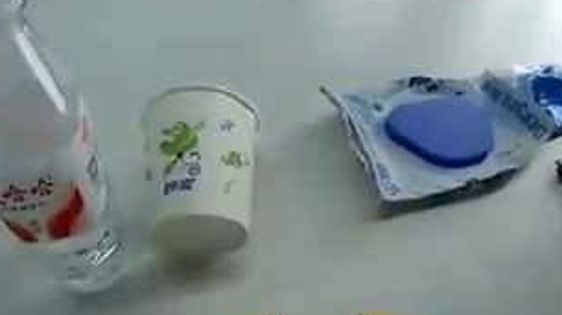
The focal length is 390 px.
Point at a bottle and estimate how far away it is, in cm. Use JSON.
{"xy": [19, 124], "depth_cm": 9.9}
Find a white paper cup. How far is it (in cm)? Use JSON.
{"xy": [199, 128], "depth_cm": 19.9}
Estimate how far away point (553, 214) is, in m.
0.279
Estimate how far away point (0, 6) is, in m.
0.080
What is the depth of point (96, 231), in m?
0.151
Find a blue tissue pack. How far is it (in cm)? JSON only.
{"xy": [428, 137], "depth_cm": 29.8}
